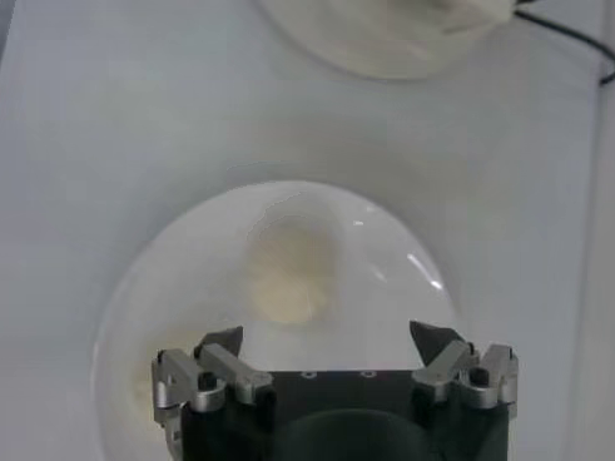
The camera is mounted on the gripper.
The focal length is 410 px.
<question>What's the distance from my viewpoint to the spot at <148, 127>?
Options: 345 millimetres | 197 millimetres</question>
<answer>345 millimetres</answer>
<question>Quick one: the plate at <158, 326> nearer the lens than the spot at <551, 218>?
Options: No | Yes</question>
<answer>Yes</answer>
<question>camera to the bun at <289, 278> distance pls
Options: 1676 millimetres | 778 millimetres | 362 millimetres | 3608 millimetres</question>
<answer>362 millimetres</answer>
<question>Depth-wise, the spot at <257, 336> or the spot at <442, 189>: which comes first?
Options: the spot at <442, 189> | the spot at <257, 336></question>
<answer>the spot at <257, 336></answer>
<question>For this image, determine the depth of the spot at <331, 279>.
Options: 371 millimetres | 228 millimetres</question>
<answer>371 millimetres</answer>
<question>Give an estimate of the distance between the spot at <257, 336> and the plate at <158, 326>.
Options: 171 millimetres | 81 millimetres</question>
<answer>81 millimetres</answer>
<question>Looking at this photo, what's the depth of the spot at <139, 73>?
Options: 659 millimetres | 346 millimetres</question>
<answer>346 millimetres</answer>
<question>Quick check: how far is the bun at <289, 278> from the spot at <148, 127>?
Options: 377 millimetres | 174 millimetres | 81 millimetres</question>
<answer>174 millimetres</answer>
